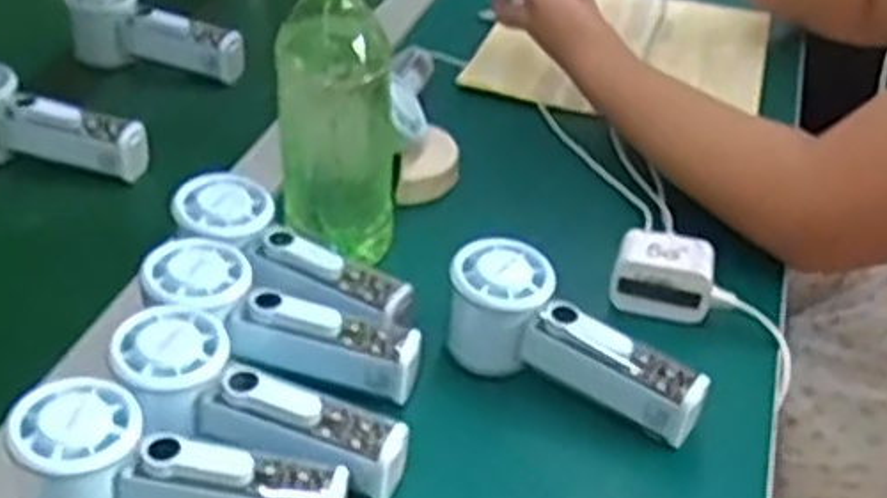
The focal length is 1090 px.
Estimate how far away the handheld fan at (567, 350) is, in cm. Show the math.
Opposite edges: (450, 289), (709, 387)
Actual size ~ 15.5 cm
Apparent size = sqrt((709 - 450)**2 + (387 - 289)**2) = 277 px
Distance = focal length * actual size / apparent size = 1090 * 15.5 / 277 = 61.0 cm
